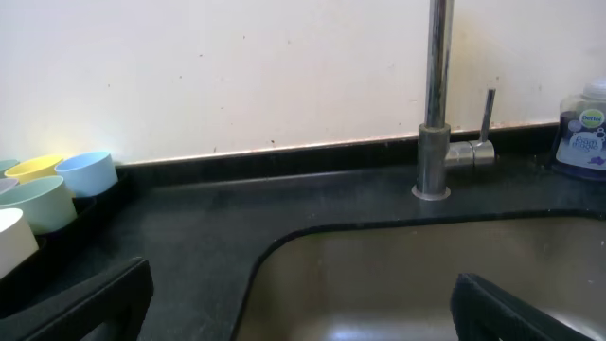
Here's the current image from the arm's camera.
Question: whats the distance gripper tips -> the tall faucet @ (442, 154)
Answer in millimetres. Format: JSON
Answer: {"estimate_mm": 314}

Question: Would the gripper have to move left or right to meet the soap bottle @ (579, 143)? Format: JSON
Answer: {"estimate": "right"}

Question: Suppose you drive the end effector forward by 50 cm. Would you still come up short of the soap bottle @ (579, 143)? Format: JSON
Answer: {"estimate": false}

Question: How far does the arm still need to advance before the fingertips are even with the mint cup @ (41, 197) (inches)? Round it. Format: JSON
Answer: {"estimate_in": 10}

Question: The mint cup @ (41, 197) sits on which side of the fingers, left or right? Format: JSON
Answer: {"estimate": "left"}

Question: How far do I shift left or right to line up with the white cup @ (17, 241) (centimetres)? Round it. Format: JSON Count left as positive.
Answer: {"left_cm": 31}

